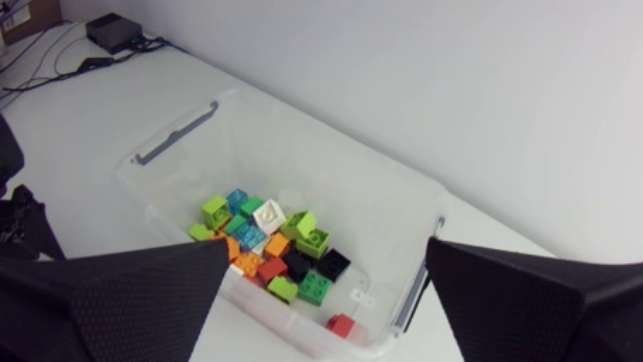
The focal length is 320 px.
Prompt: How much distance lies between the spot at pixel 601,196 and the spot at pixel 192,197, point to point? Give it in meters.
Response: Around 0.620 meters

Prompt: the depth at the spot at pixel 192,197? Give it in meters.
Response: Around 0.372 meters

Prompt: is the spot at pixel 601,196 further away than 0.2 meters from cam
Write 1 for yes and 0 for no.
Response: 1

